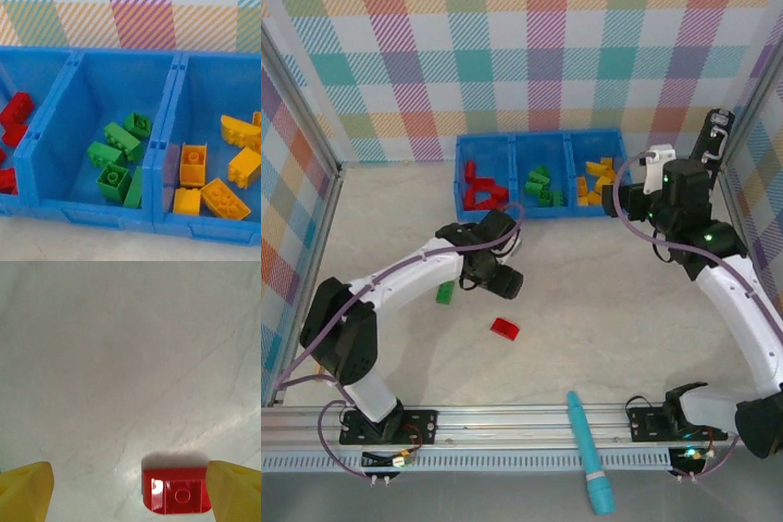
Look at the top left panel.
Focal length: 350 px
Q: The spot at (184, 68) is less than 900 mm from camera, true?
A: yes
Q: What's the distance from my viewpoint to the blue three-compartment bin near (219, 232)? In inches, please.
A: 14.8 in
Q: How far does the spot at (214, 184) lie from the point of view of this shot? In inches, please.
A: 17.4 in
